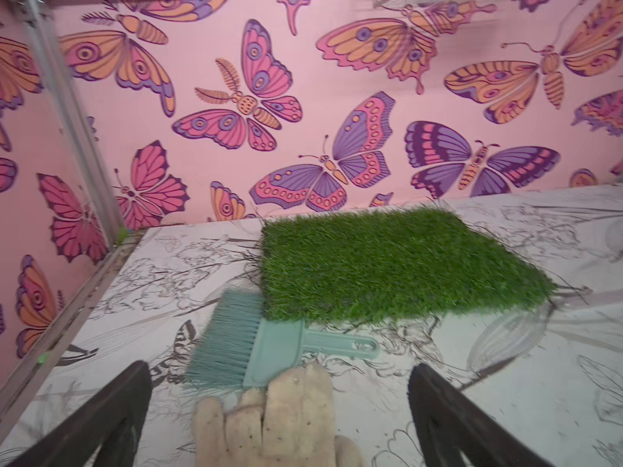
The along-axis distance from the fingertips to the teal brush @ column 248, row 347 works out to 13.7 cm.
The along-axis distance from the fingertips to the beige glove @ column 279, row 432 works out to 5.4 cm.
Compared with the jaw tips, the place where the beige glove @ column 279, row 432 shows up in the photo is lower.
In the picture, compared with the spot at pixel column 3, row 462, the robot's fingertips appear higher.
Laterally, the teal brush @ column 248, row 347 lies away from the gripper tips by 3.6 cm left.
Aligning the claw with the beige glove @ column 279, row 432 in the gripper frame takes 0.1 cm left and 14.0 cm down.
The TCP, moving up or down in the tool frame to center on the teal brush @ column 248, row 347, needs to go 14.8 cm down.
